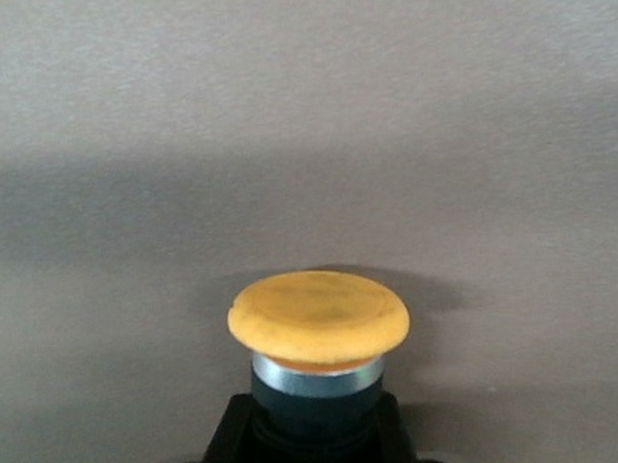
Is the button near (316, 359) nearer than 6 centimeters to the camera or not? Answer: Nope
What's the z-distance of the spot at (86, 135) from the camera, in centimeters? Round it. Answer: It's about 16 centimeters away.
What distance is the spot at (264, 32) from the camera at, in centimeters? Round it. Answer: It's roughly 14 centimeters from the lens.
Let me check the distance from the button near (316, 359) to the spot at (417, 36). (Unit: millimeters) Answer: Around 78 millimeters.
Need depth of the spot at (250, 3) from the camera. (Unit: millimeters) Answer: Roughly 143 millimeters.
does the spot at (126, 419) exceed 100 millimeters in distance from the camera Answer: Yep
